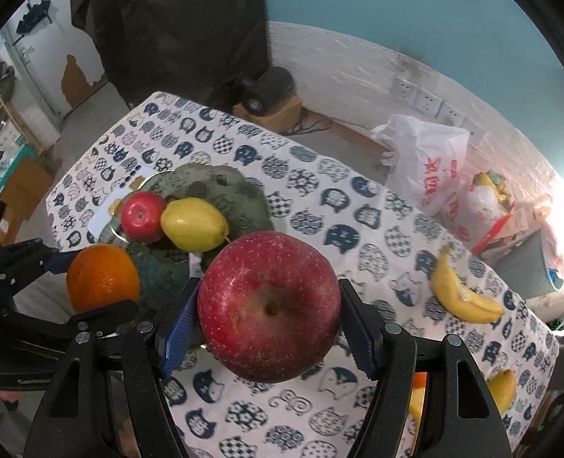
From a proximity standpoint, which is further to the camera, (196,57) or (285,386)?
(196,57)

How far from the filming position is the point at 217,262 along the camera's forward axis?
0.315 ft

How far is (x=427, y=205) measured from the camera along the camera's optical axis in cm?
63.3

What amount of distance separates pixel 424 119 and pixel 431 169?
19.5cm

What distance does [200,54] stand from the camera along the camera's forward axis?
526 mm

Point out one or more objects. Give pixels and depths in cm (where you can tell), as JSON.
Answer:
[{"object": "large red apple", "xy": [269, 305], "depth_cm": 8.8}, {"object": "whole banana", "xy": [460, 292]}, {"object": "cat-print tablecloth", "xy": [353, 215], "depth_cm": 27.2}]

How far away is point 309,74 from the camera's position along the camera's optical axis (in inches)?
28.83

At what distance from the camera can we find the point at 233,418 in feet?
0.563

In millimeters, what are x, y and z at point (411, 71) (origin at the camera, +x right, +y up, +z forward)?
(402, 469, 484)

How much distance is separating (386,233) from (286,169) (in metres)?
0.161

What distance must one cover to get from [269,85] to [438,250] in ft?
2.512

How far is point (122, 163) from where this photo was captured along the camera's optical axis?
360mm

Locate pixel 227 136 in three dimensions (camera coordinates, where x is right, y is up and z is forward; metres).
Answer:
(-0.091, 0.157, 0.356)

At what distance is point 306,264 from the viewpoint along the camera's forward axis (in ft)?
0.304

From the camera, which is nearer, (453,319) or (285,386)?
(285,386)

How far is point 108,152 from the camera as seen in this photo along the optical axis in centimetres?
37.5

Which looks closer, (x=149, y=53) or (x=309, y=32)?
(x=149, y=53)

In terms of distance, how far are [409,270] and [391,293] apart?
41mm
